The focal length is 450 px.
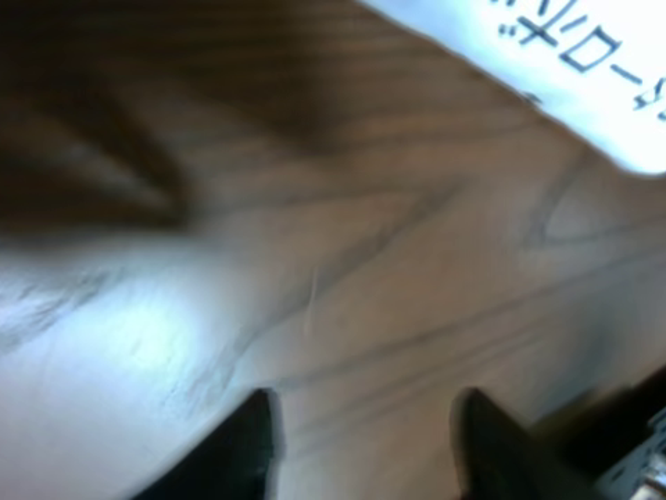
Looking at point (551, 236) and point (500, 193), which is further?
point (551, 236)

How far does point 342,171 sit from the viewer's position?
0.131 meters

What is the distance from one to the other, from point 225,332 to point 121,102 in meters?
0.067

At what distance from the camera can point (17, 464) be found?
12.1cm

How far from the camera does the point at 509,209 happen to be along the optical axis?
170 mm

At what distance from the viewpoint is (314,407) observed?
6.44 inches

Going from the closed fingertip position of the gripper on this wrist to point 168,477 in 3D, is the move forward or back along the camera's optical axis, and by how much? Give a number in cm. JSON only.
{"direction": "back", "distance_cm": 3.3}

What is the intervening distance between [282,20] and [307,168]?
0.037m

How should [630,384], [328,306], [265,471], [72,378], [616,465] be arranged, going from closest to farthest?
[265,471] → [72,378] → [328,306] → [616,465] → [630,384]

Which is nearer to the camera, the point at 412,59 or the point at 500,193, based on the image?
the point at 412,59

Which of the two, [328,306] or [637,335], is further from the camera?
[637,335]

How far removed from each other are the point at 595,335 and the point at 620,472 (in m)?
0.110

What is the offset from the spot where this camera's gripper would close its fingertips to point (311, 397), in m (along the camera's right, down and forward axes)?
(-0.014, 0.018, 0.066)

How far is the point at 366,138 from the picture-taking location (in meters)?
0.130

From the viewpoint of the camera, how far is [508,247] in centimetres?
17.9

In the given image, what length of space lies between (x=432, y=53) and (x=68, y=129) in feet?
0.310

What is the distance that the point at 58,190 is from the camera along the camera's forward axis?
0.101 metres

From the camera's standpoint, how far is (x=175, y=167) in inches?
4.33

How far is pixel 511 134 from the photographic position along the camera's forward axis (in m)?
0.155

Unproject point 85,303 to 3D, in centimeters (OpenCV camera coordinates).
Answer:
(-5.9, 1.3, 11.3)

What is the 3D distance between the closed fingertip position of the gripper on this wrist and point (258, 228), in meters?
0.057

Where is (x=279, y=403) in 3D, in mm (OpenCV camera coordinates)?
(-18, 52, 155)

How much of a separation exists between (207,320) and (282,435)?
0.192 ft

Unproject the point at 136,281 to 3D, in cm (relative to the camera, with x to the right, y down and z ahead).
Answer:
(-4.9, 0.8, 11.7)

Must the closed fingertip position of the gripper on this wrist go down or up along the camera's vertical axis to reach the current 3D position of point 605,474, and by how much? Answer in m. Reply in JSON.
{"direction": "down", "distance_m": 0.107}

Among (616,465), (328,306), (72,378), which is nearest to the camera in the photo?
(72,378)
